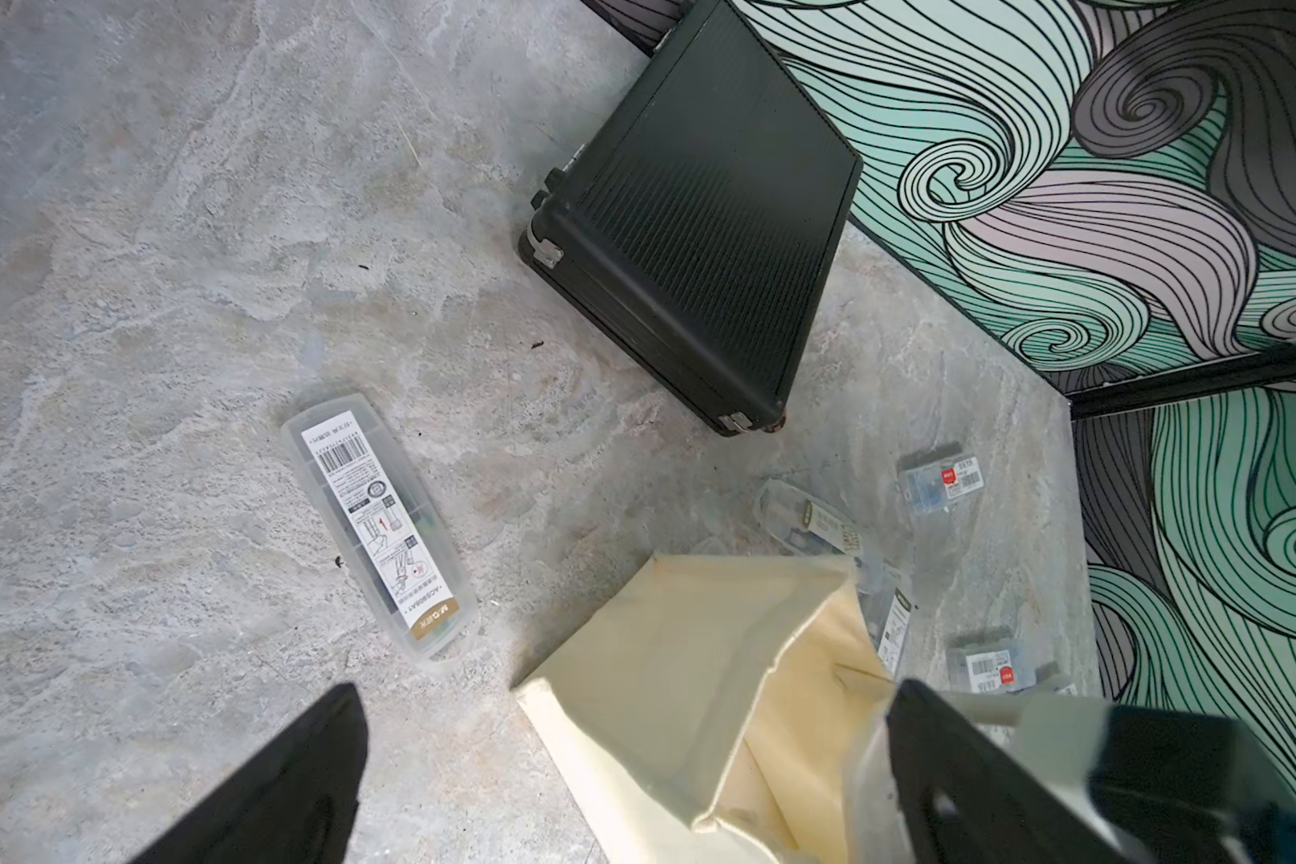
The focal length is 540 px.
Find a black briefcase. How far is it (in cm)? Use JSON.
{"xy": [682, 233], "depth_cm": 36.9}
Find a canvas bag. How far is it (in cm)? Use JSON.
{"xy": [703, 708], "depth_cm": 21.6}
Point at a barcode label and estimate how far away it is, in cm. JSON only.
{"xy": [334, 457], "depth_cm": 27.0}
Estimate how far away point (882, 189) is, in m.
0.62
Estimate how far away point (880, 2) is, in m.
0.46
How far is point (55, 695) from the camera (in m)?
0.21
